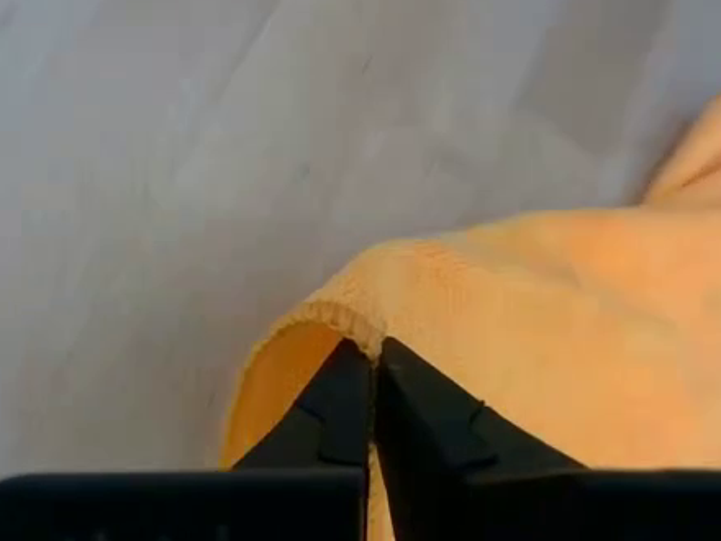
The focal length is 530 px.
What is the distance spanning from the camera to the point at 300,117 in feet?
0.569

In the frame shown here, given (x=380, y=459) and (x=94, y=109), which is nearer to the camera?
(x=380, y=459)

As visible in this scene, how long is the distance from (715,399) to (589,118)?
0.110 meters

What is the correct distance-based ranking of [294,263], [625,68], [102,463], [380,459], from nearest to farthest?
[380,459] → [102,463] → [294,263] → [625,68]

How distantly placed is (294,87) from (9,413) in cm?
12.9

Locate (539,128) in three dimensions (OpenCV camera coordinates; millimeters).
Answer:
(67, -53, 206)

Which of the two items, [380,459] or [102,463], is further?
[102,463]

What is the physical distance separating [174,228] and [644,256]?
15.4 centimetres

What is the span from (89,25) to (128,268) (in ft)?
0.243

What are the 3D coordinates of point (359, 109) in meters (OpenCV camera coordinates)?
(-0.001, -0.055, 0.181)

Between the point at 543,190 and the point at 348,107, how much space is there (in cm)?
8.0

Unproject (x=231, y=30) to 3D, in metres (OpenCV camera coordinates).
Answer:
(-0.042, -0.077, 0.168)

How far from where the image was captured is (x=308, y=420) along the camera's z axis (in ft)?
0.226

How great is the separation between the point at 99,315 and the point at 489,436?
120 mm

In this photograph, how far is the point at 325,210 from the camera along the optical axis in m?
0.174

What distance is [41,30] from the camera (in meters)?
0.147

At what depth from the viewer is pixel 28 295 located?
5.49 inches

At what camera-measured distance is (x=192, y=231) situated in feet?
0.518

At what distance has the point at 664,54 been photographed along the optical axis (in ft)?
0.753

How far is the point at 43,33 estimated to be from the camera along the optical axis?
5.79 inches

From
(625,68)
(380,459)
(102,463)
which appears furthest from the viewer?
(625,68)

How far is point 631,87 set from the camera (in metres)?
0.222

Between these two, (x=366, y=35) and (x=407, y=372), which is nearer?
(x=407, y=372)
